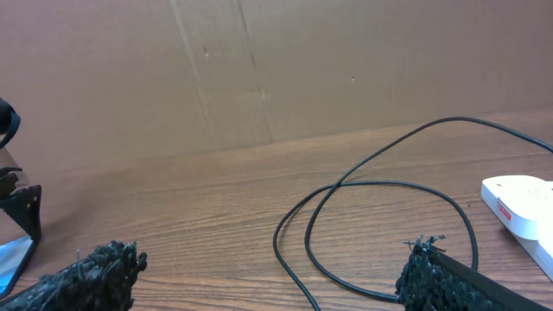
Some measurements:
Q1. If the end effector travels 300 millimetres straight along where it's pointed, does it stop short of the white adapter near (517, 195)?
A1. no

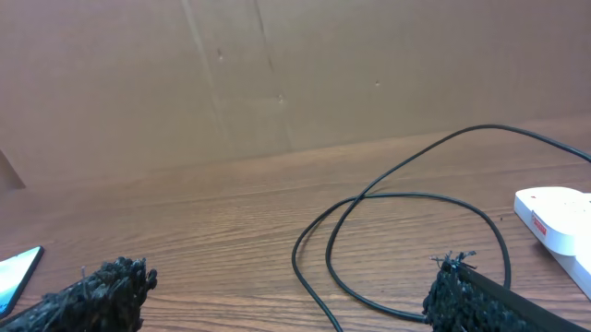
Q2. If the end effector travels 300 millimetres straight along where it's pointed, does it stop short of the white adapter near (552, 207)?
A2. no

